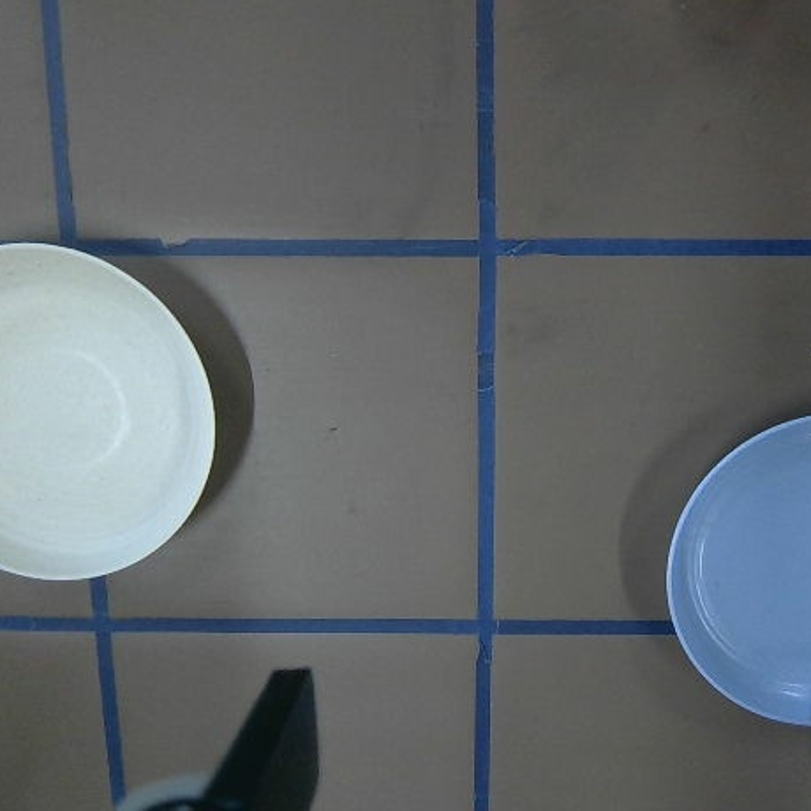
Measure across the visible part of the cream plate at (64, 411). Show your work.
True size ≈ 20.0 cm
Edges: (73, 251), (73, 580)
Apparent size = 580 − 251 = 329 px
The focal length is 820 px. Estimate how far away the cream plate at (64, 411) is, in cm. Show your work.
Depth = focal length × true size / apparent size = 820 × 20.0 / 329 = 49.8 cm
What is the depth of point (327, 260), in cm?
48.4
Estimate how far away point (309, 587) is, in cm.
52.3
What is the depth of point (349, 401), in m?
0.500
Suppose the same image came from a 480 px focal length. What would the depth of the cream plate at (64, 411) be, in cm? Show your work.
Depth = focal length × true size / apparent size = 480 × 20.0 / 329 = 29.2 cm
